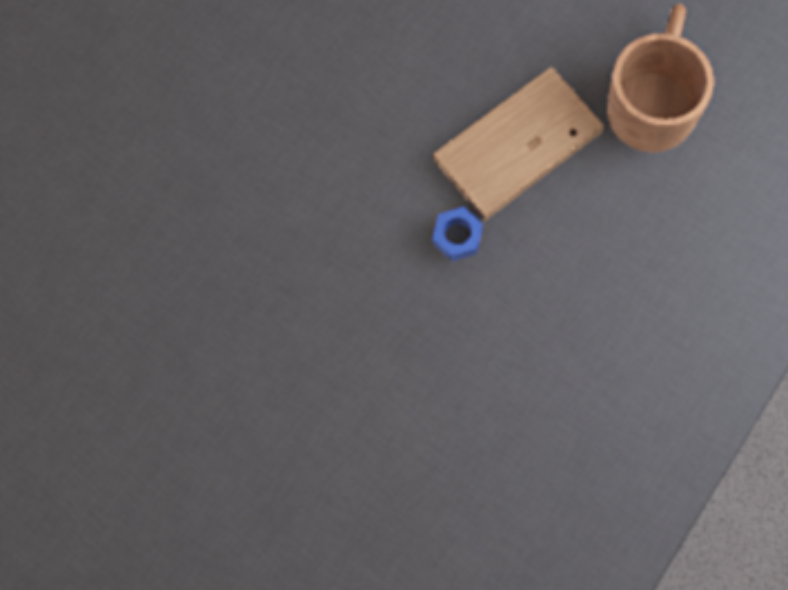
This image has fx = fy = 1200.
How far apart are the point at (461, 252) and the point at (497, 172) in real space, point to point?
0.067 metres
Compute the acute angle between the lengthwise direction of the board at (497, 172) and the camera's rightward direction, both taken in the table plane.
37°
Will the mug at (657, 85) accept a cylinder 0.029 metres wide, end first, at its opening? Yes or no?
Yes
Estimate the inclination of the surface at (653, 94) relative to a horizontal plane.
0°
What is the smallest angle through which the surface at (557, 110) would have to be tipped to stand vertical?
90°
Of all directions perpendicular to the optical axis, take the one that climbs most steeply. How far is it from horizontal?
14°
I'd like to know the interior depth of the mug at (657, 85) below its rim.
0.056 metres
